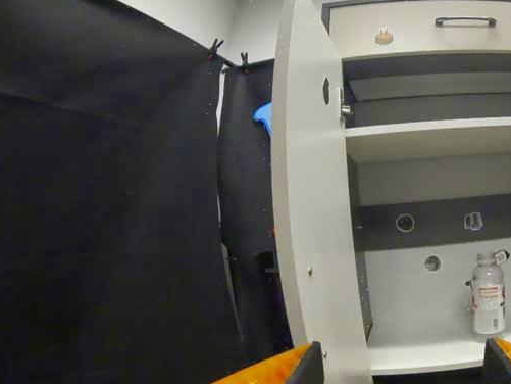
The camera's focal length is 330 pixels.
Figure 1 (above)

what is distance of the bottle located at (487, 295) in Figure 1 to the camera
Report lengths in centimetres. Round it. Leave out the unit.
42
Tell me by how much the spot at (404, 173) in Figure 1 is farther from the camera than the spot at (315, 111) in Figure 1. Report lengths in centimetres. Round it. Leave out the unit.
31
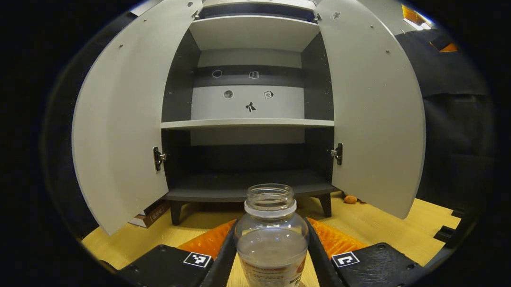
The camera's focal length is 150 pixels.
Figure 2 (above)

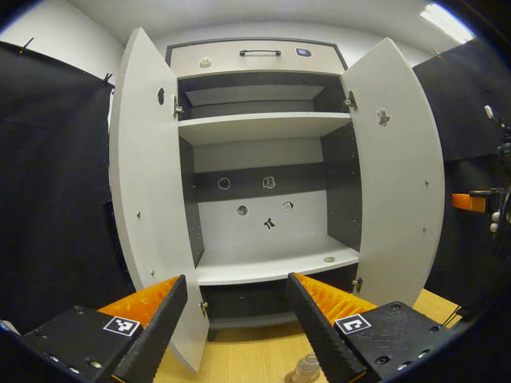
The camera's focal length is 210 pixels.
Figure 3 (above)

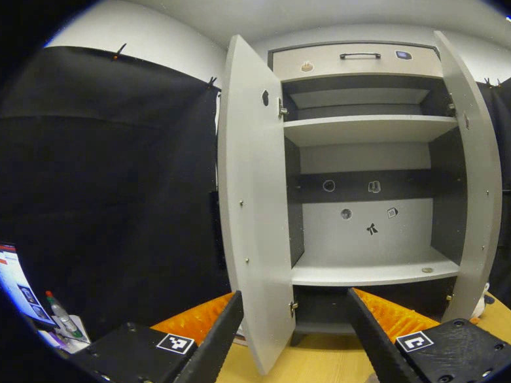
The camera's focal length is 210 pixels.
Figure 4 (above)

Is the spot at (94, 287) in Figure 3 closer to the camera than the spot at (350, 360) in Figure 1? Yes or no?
No
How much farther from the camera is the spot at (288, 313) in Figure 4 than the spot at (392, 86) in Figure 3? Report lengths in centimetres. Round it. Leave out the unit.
14
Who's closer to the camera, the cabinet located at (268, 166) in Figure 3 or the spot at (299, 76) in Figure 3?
spot at (299, 76) in Figure 3
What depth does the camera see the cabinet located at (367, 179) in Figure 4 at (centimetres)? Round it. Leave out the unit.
61
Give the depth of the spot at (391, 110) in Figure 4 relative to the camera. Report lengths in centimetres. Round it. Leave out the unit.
56
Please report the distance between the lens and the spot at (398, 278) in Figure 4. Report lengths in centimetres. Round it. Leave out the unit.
36
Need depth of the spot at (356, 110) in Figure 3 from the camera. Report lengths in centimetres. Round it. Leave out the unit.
43
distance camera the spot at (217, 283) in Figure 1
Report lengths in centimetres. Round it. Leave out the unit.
110
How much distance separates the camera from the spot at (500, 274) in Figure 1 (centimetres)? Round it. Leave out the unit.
42
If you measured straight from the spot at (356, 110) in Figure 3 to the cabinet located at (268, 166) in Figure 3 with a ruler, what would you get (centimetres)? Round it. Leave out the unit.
36
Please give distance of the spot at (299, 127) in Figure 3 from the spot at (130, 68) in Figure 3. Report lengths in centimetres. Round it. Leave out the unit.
46
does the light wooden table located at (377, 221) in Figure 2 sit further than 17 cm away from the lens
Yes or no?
Yes
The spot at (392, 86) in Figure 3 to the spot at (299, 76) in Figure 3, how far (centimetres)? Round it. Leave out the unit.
27
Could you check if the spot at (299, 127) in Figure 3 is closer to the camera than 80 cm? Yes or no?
Yes
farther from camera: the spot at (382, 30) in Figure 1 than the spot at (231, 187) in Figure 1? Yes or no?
No
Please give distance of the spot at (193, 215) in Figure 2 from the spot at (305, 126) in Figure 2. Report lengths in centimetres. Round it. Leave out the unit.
46
